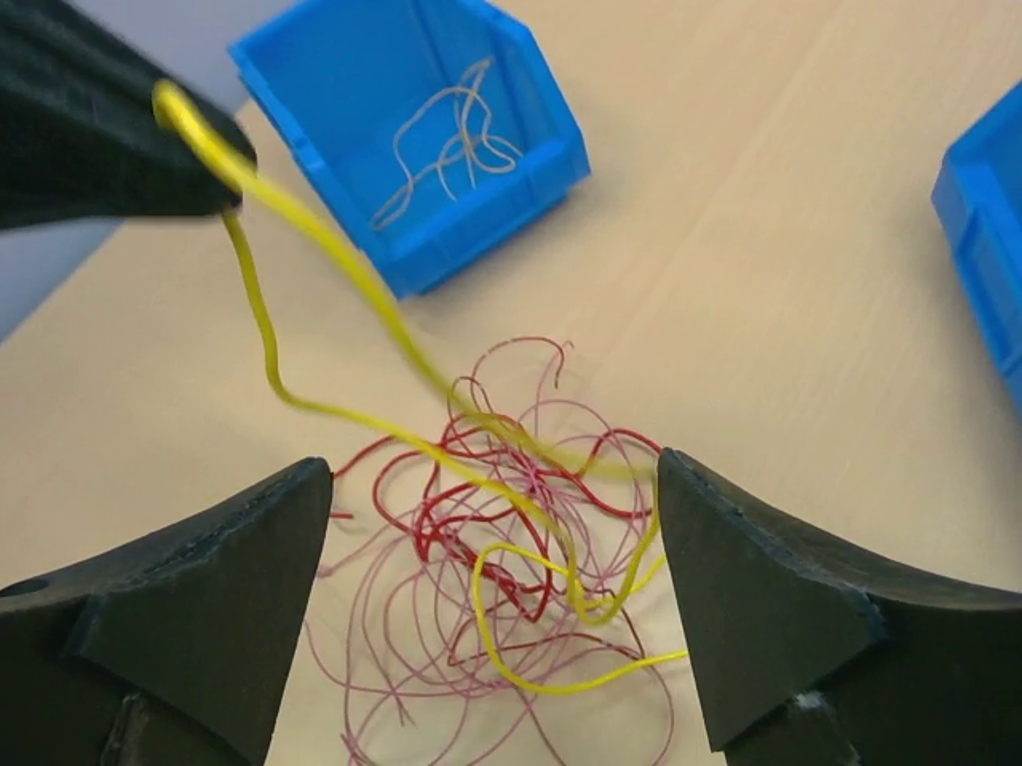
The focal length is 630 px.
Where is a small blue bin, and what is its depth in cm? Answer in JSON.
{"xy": [339, 72], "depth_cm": 49.7}
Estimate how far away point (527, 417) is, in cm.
35.8
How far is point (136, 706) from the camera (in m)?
0.073
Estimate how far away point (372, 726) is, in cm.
29.7
